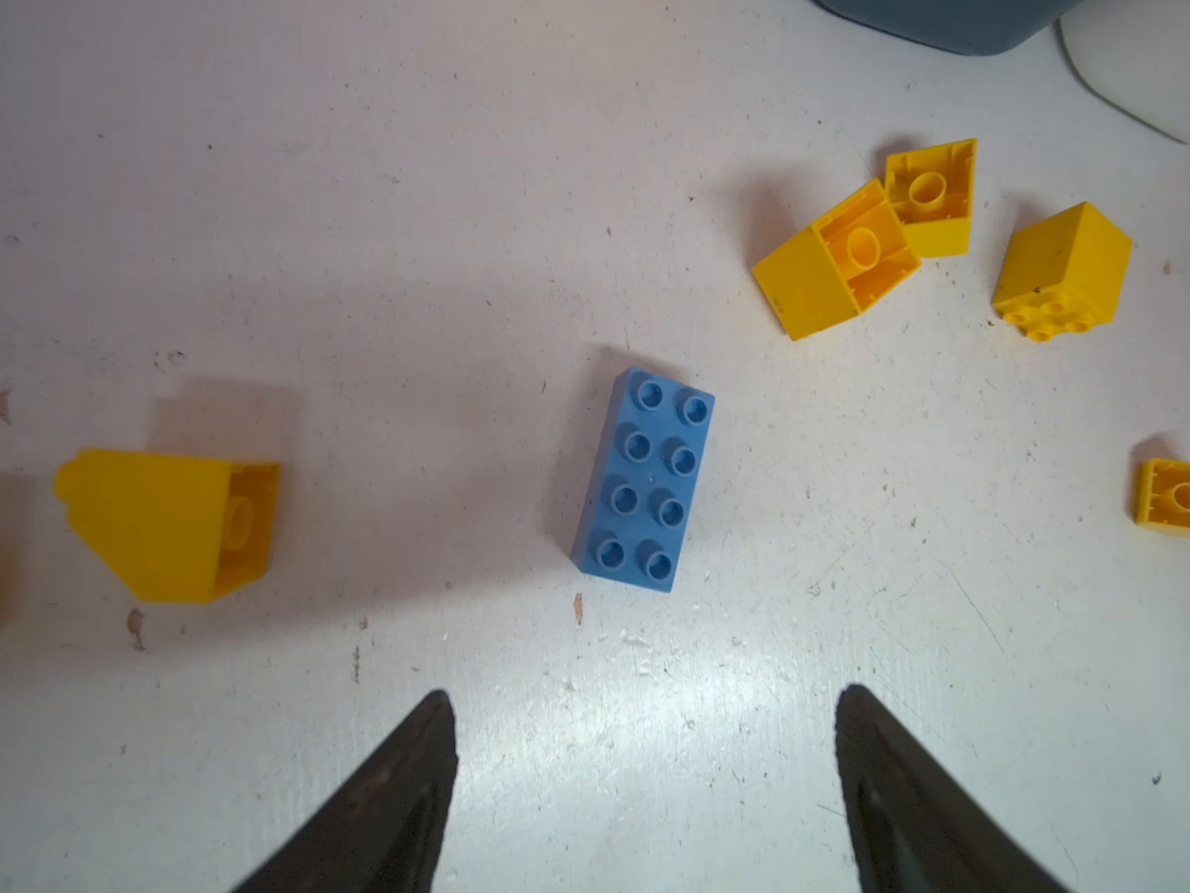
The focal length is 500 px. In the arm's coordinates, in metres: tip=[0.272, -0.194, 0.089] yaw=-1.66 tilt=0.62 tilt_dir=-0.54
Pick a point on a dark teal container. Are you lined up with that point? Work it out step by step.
Dark teal container: pixel (965, 35)
Where the gripper would land if lowered straight down: (563, 619)
Offset right in the image ≈ 0.167 m
Offset up in the image ≈ 0.224 m
Image right, in the arm's axes = (cos(yaw), sin(yaw)) = (cos(-1.66), sin(-1.66)) = (-0.089, -0.996)
Image up, in the arm's axes = (-sin(yaw), cos(yaw)) = (0.996, -0.089)
Move = offset right × image right + offset up × image up = 0.167 × (-0.089, -0.996) + 0.224 × (0.996, -0.089) = (0.208, -0.186) m
Goal = tip + move = (0.272, -0.194) + (0.208, -0.186) = (0.480, -0.380) m
Length of the move = √(0.208² + (-0.186)²) = 0.279 m
Lined up (within 0.02 m)? 0.279 ≥ 0.02, so no
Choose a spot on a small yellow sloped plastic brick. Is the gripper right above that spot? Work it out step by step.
Small yellow sloped plastic brick: pixel (171, 516)
Where the gripper would land if lowered straight down: (563, 619)
Offset right in the image ≈ -0.097 m
Offset up in the image ≈ 0.037 m
Image right, in the arm's axes = (cos(yaw), sin(yaw)) = (cos(-1.66), sin(-1.66)) = (-0.089, -0.996)
Image up, in the arm's axes = (-sin(yaw), cos(yaw)) = (0.996, -0.089)
Move = offset right × image right + offset up × image up = -0.097 × (-0.089, -0.996) + 0.037 × (0.996, -0.089) = (0.045, 0.093) m
Goal = tip + move = (0.272, -0.194) + (0.045, 0.093) = (0.317, -0.101) m
Length of the move = √(0.045² + 0.093²) = 0.103 m
Lined up (within 0.02 m)? 0.103 ≥ 0.02, so no
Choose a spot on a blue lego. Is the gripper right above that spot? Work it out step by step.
Blue lego: pixel (657, 417)
Where the gripper would land if lowered straight down: (563, 619)
Offset right in the image ≈ 0.026 m
Offset up in the image ≈ 0.064 m
Image right, in the arm's axes = (cos(yaw), sin(yaw)) = (cos(-1.66), sin(-1.66)) = (-0.089, -0.996)
Image up, in the arm's axes = (-sin(yaw), cos(yaw)) = (0.996, -0.089)
Move = offset right × image right + offset up × image up = 0.026 × (-0.089, -0.996) + 0.064 × (0.996, -0.089) = (0.061, -0.032) m
Goal = tip + move = (0.272, -0.194) + (0.061, -0.032) = (0.333, -0.226) m
Length of the move = √(0.061² + (-0.032)²) = 0.069 m
Lined up (within 0.02 m)? 0.069 ≥ 0.02, so no
